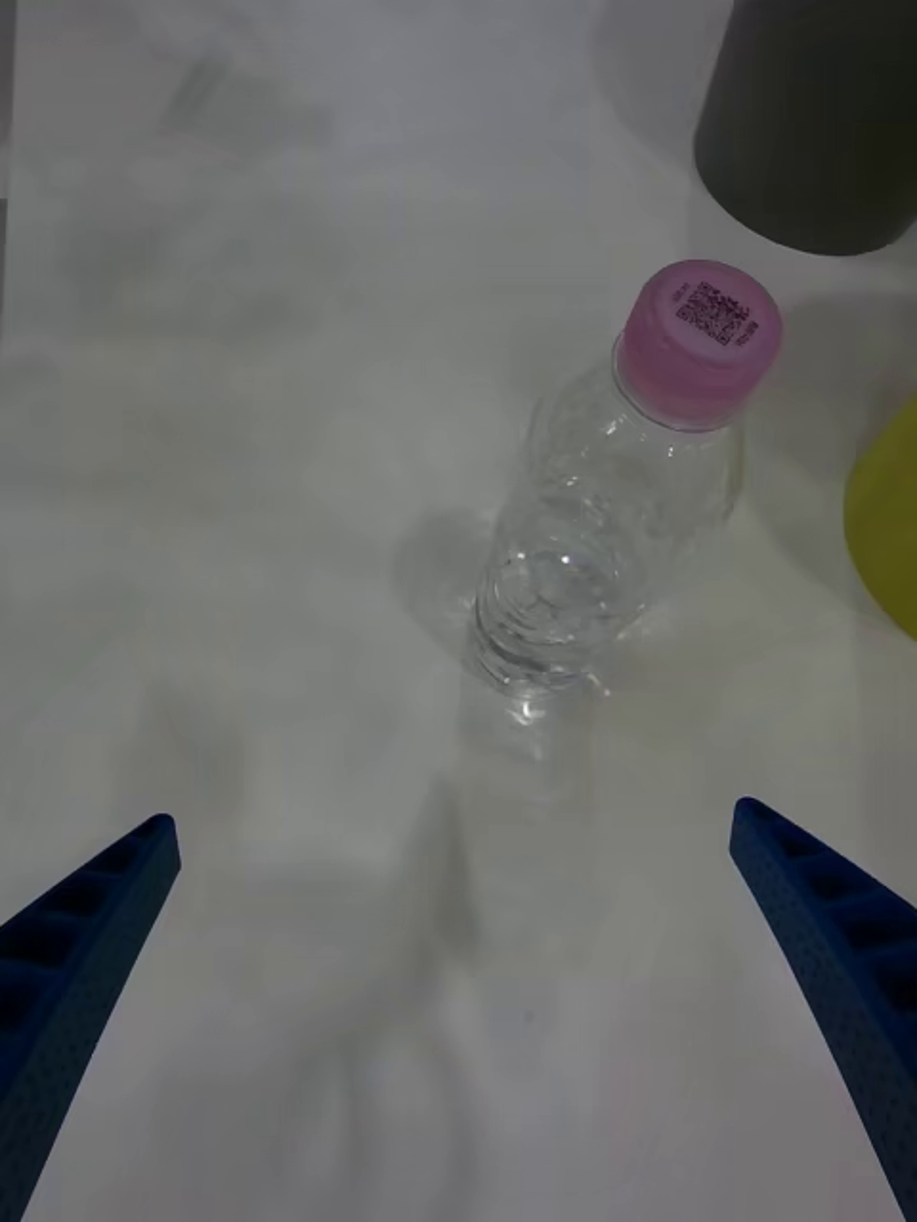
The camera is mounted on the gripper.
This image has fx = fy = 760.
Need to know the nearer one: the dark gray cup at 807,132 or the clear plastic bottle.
clear plastic bottle
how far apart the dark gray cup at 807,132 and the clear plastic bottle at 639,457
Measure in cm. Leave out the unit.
35.0
